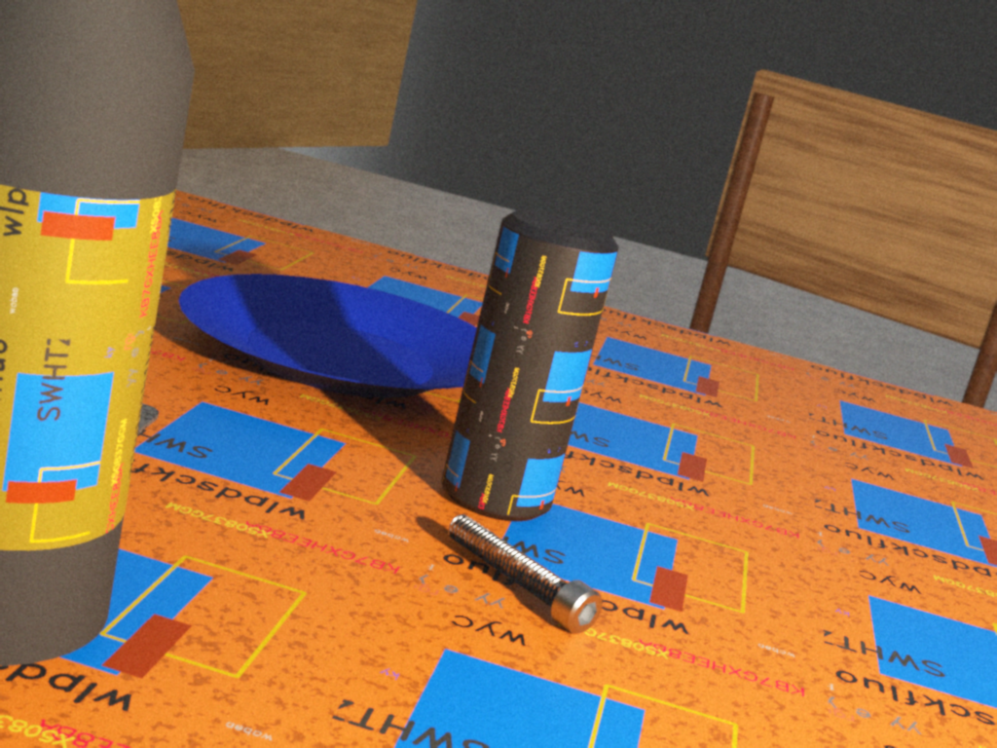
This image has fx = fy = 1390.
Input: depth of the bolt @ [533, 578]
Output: 55.2 cm
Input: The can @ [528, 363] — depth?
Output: 60.2 cm
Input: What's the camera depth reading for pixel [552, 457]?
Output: 62.3 cm
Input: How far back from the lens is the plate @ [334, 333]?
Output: 82.5 cm
